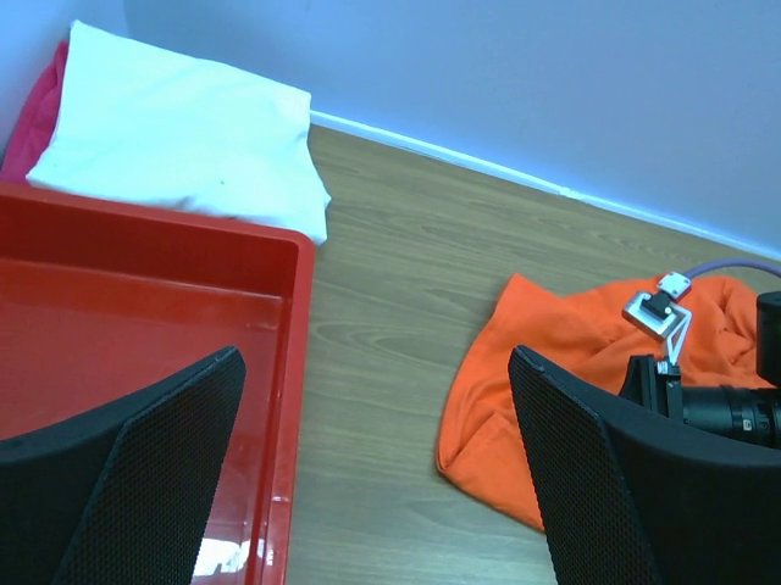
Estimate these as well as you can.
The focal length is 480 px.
### Would lifting the rigid red plastic bin at 120,293 straight up in the picture leave it on the right side of the image?
no

### If this photo were rotated 90 degrees counterclockwise, would the orange cloth at 581,332 end up nearer the top or bottom?
top

